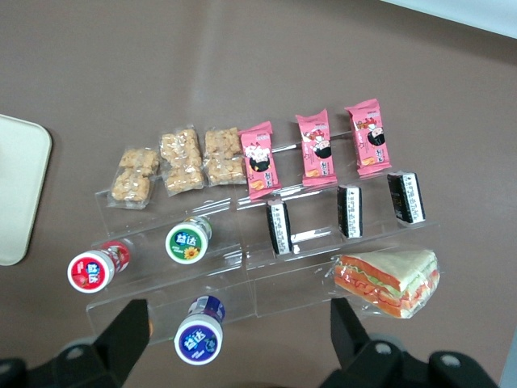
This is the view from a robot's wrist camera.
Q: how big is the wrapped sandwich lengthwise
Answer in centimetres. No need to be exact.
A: about 14 cm
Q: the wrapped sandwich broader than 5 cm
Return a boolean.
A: true
